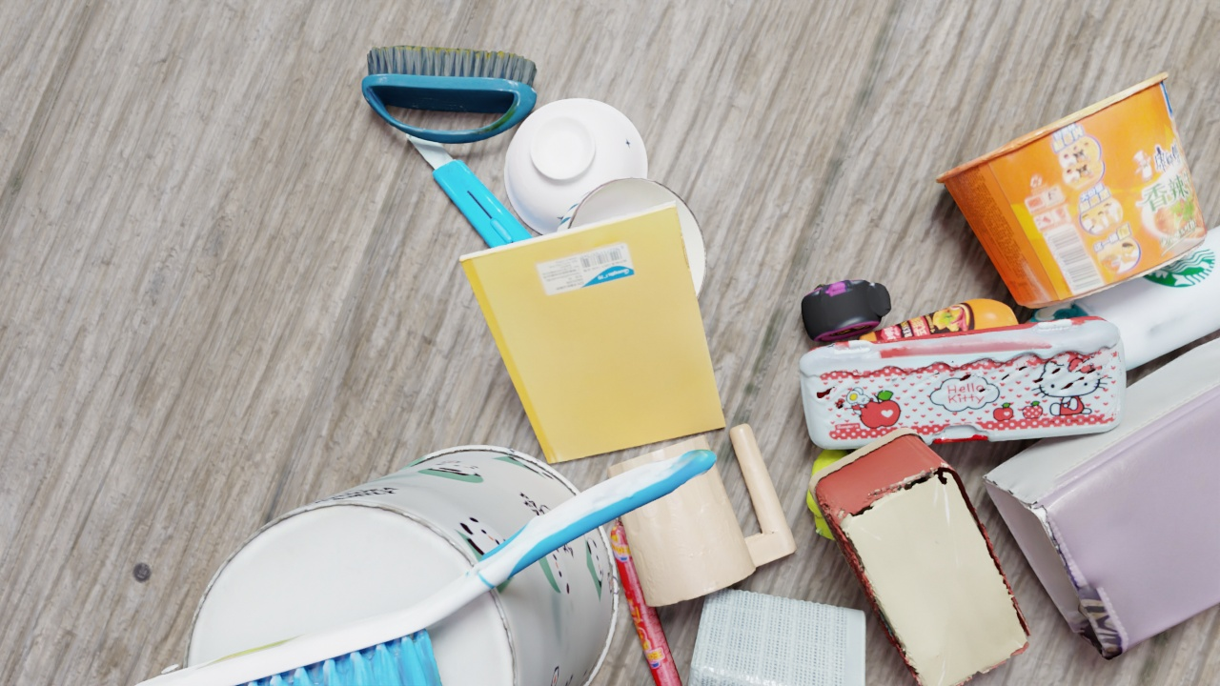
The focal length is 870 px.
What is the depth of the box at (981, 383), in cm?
58.6
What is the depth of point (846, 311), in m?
0.630
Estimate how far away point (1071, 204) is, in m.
0.541
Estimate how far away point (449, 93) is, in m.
0.674
